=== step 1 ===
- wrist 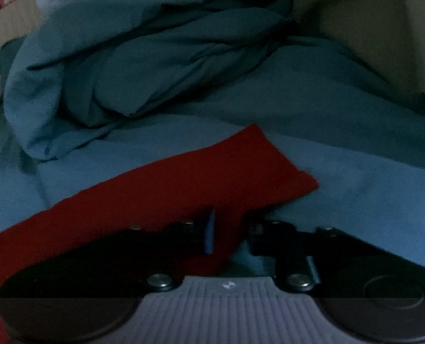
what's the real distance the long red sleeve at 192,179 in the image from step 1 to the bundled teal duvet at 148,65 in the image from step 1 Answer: 164 mm
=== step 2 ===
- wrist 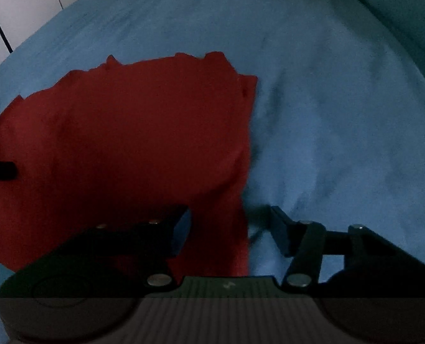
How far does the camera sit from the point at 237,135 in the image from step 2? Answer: 159 mm
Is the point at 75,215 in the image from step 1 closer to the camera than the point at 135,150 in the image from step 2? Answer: yes
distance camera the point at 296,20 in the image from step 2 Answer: 246 mm
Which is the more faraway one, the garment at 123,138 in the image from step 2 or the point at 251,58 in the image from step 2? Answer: the point at 251,58 in the image from step 2
